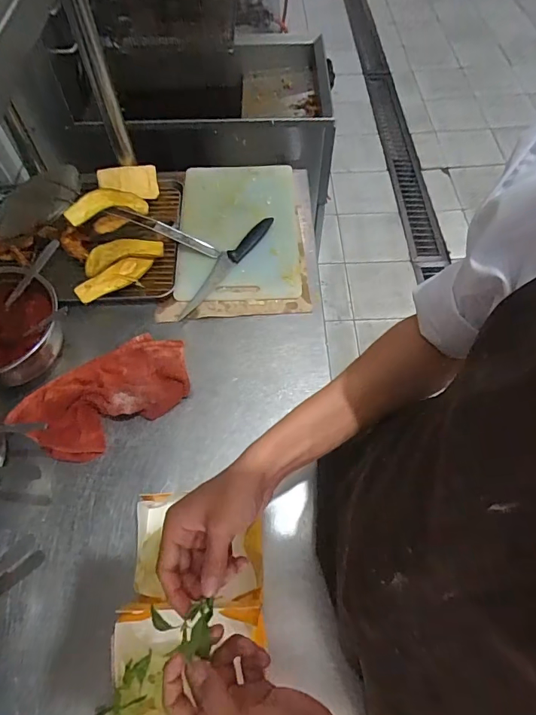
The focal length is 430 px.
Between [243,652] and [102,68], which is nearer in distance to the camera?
[243,652]

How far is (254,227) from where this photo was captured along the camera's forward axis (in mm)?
834

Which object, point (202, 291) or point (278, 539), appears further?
point (202, 291)

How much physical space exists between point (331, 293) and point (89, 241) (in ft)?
3.748

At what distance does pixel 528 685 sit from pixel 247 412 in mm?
469

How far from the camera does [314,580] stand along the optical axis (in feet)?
1.849

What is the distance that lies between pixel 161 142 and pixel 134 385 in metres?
0.627

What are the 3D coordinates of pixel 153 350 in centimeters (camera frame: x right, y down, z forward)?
(-18.8, -1.2, 70.1)

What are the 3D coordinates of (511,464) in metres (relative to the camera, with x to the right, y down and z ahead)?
(0.130, 0.057, 0.229)

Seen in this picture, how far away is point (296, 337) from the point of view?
72.6 centimetres

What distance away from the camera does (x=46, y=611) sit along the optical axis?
1.797 feet

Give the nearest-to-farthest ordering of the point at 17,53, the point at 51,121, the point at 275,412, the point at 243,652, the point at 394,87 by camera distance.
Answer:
1. the point at 243,652
2. the point at 275,412
3. the point at 17,53
4. the point at 51,121
5. the point at 394,87

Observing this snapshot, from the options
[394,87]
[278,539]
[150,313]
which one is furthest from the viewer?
[394,87]

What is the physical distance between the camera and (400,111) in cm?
227.2

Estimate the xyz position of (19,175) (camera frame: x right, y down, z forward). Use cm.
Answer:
(-55.4, -40.8, 94.0)

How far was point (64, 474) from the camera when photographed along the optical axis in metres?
0.622

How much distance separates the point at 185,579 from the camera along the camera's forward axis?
15.29 inches

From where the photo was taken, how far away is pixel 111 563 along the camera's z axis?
575 mm

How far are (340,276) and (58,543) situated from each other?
1505mm

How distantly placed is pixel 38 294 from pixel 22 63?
2.070 feet

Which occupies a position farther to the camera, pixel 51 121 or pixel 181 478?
pixel 51 121

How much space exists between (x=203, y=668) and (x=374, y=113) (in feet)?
8.632

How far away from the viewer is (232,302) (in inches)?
29.66
